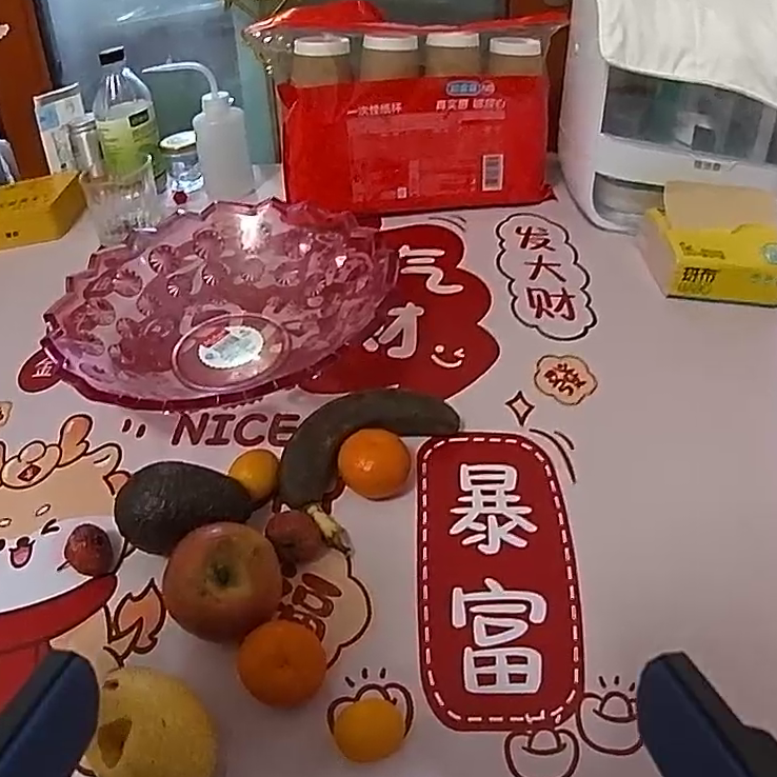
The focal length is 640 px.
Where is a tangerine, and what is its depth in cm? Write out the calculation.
Pixel: (374, 463)
Edges: (337, 464), (411, 464)
Apparent span = 411 − 337 = 74 px
Actual span ≈ 4.6 cm
Depth = focal length × actual span / apparent span = 640 × 4.6 / 74 = 39.8 cm
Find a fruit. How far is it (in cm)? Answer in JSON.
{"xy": [152, 754], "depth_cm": 25.4}
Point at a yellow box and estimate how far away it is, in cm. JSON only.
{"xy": [713, 240], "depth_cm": 52.0}
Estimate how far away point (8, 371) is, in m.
0.516
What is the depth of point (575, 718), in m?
0.313
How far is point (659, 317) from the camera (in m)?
0.529
